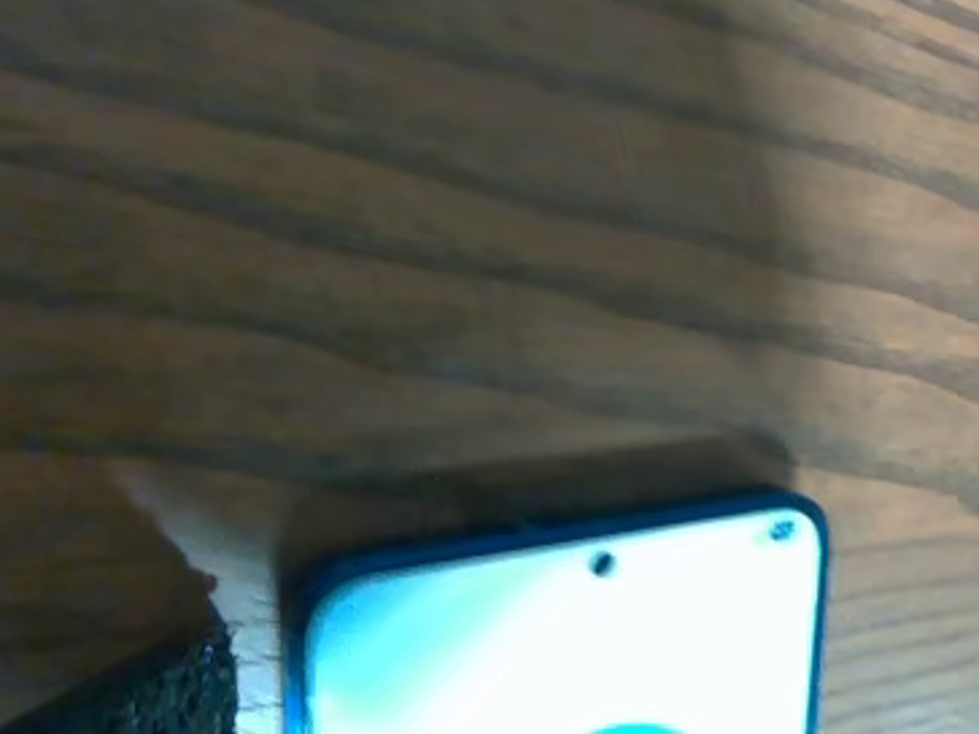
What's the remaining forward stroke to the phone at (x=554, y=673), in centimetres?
1.2 centimeters
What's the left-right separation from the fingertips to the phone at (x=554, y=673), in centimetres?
left 0.7 centimeters
